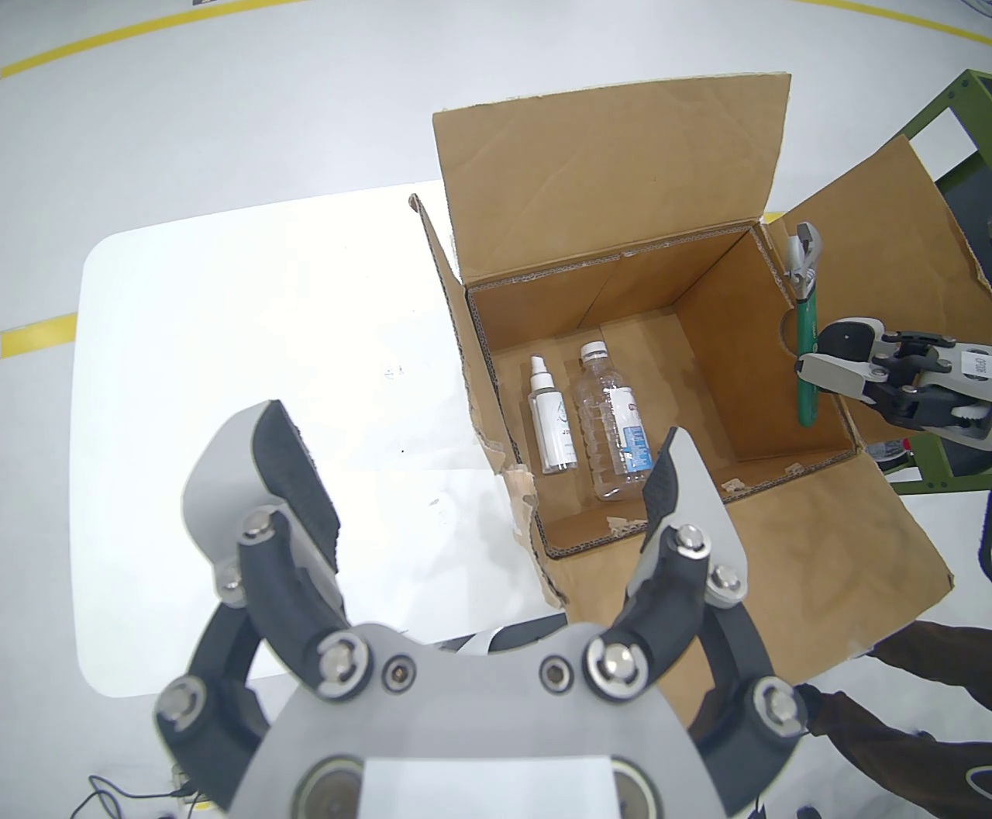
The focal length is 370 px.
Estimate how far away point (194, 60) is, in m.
1.320
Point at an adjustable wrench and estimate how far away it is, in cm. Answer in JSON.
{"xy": [804, 311], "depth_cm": 31.0}
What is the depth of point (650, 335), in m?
0.485
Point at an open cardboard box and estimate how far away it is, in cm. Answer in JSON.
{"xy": [612, 147], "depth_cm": 27.8}
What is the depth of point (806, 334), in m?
0.313
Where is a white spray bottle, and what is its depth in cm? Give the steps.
Position in the image: (550, 426)
Edges: (538, 356), (561, 471)
Size in the image = √((561 − 538)² + (471 − 356)²) = 117 px
True size ≈ 13.8 cm
Distance from the camera = focal length × true size / size in the image = 370 × 13.8 / 117 = 43.6 cm
